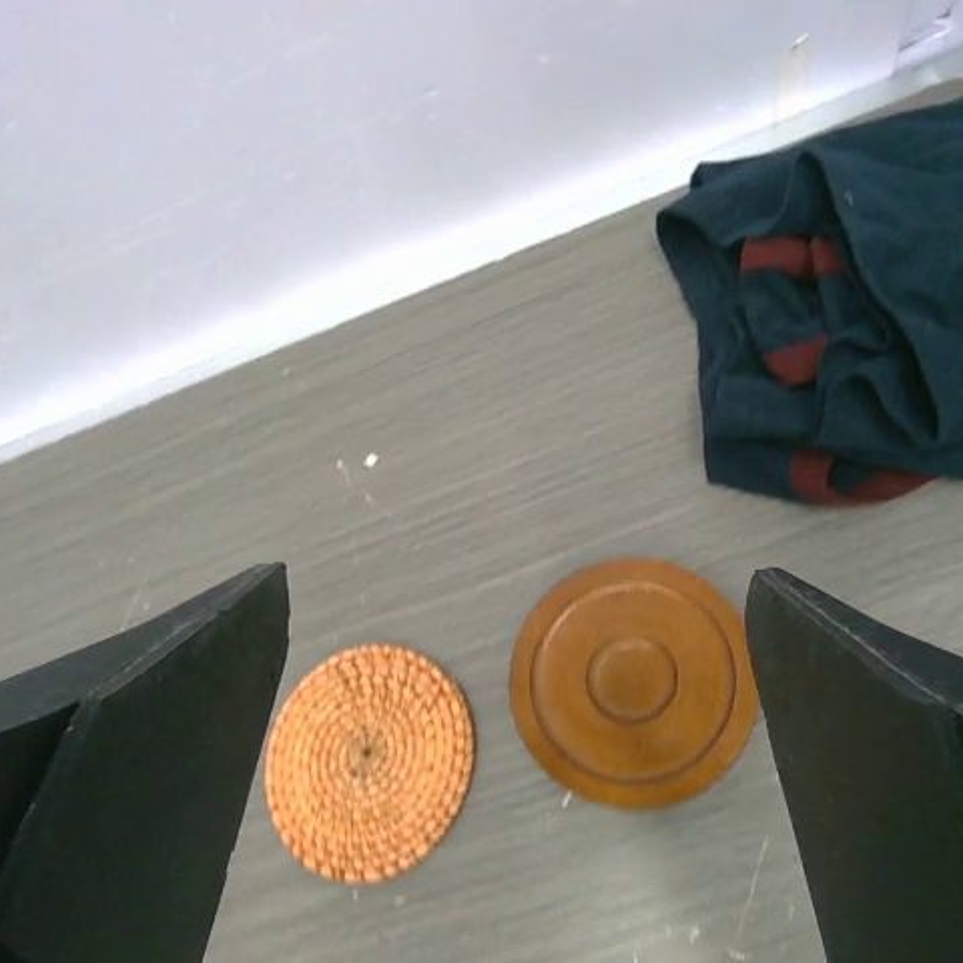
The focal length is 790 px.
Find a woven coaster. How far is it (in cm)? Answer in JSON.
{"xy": [368, 771], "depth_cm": 36.5}
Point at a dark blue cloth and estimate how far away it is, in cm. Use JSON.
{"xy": [925, 291], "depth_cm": 31.8}
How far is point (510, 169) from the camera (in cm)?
46.6
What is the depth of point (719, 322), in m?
0.404
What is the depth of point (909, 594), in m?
0.338
